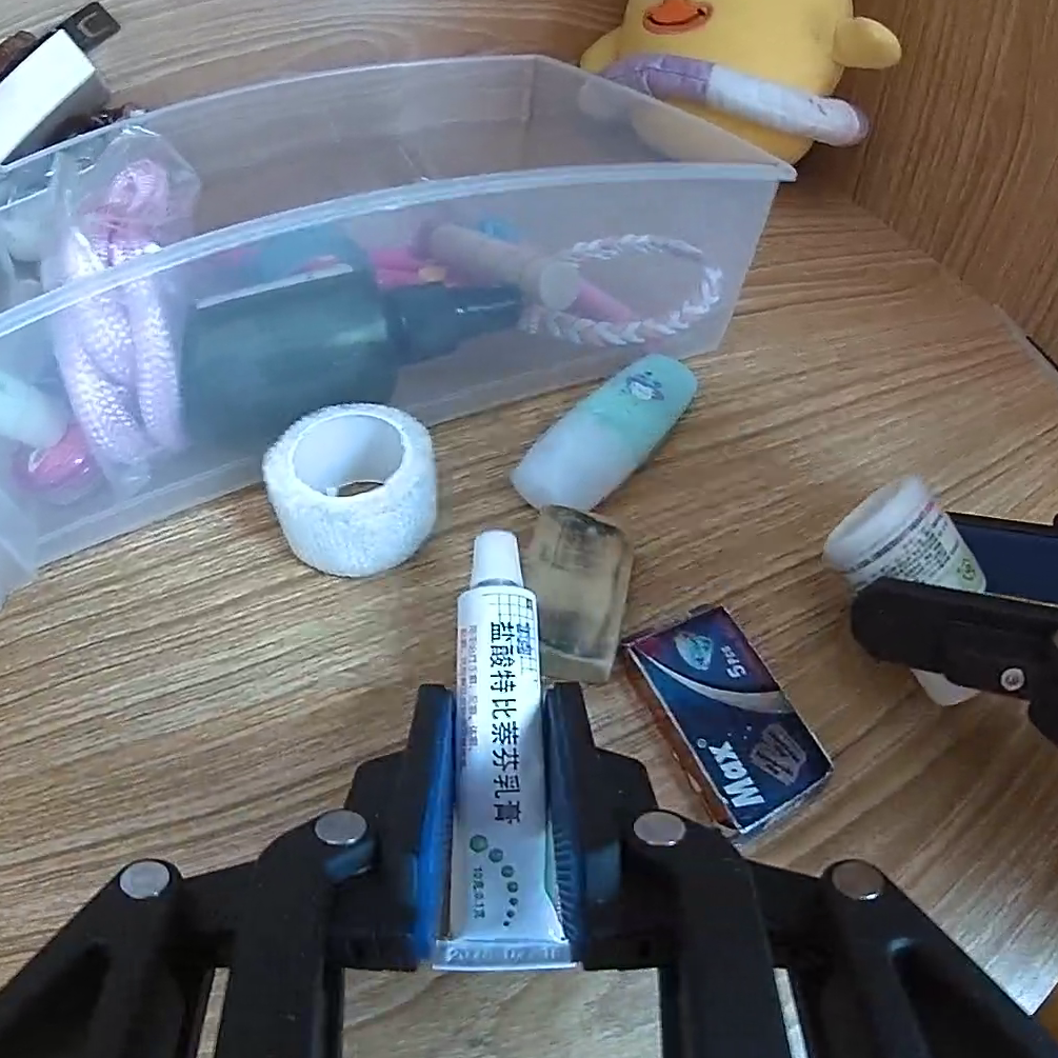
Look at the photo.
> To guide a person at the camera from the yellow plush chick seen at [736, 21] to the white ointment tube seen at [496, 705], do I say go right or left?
Left.
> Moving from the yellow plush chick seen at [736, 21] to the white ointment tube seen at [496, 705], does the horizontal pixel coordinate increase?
No.
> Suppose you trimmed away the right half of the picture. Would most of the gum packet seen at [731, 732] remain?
No.
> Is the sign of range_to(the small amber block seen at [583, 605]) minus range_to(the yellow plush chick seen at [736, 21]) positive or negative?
Negative.
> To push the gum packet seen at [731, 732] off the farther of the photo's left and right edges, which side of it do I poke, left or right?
Right.
